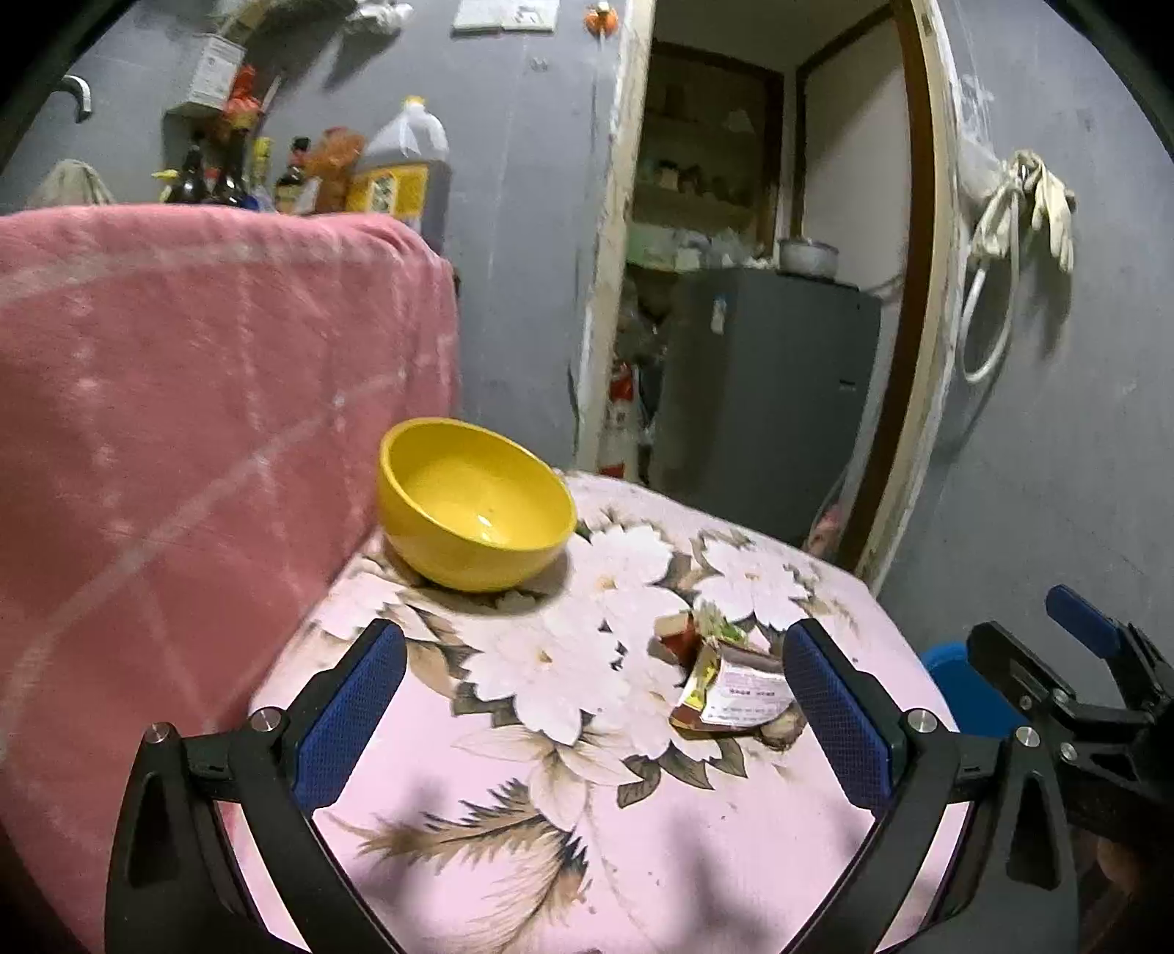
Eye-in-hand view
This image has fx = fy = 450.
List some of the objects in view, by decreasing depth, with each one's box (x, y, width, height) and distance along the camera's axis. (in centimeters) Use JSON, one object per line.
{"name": "metal pot", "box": [779, 238, 60, 42], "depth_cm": 108.1}
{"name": "gray refrigerator", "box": [649, 269, 231, 276], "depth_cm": 107.4}
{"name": "dark glass bottle", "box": [274, 137, 36, 77], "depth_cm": 45.3}
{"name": "plastic jug", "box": [346, 96, 105, 155], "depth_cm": 41.4}
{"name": "brown plastic bag", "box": [305, 127, 60, 86], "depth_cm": 40.4}
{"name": "yellow bowl", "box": [378, 418, 199, 174], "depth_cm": 34.6}
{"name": "crumpled snack wrapper", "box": [656, 607, 138, 125], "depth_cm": 22.3}

